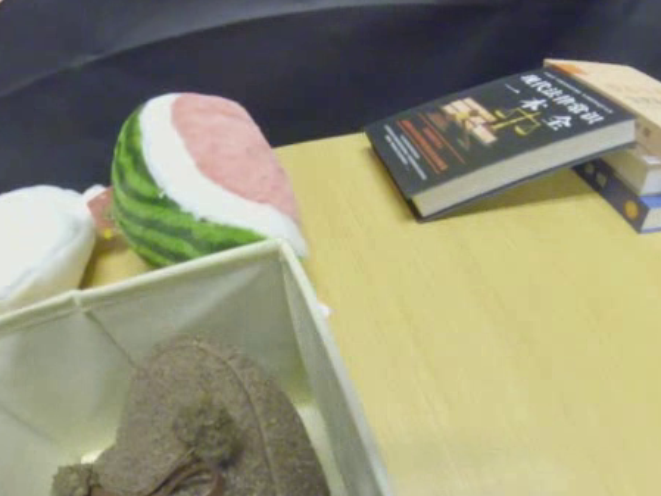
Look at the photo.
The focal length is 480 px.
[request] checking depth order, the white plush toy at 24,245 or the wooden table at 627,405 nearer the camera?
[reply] the wooden table
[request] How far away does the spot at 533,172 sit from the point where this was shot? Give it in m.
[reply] 0.437 m
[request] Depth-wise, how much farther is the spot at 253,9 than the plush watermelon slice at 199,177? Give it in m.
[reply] 0.235 m
